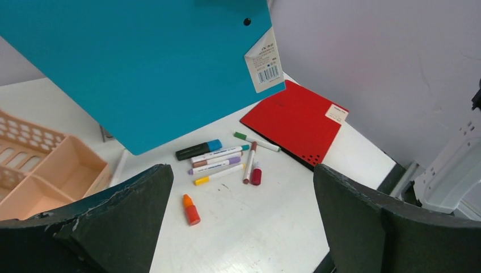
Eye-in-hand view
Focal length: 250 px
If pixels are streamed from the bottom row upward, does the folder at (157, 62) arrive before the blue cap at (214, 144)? No.
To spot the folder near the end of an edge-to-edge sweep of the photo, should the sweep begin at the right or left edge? Right.
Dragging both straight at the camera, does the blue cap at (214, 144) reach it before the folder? No.
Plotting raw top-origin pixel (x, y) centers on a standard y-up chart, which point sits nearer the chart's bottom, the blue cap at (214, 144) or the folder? The folder.
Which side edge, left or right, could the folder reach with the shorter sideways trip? Left.
